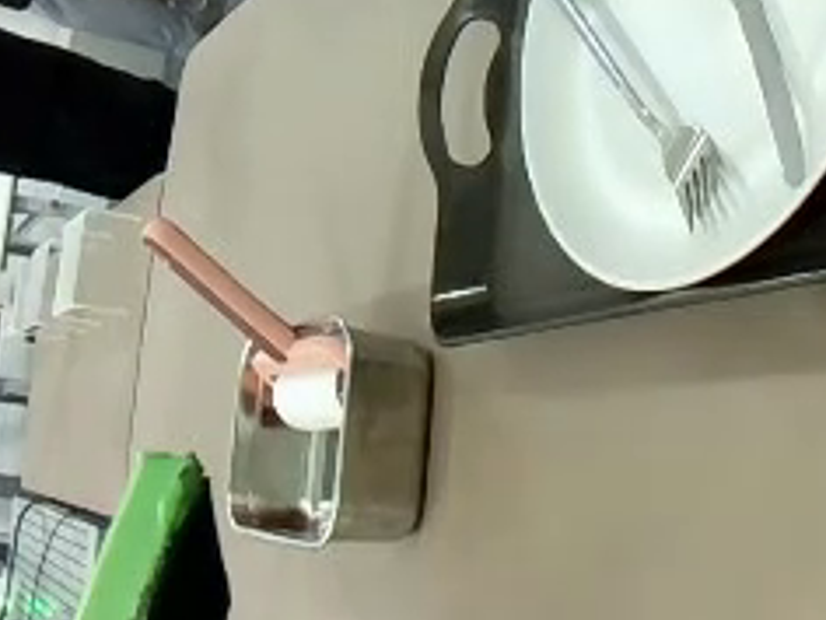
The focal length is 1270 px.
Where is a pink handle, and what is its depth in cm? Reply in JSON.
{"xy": [162, 236], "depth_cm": 69.0}
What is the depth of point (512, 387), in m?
0.620
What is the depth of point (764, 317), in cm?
47.6
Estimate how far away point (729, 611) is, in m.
0.454
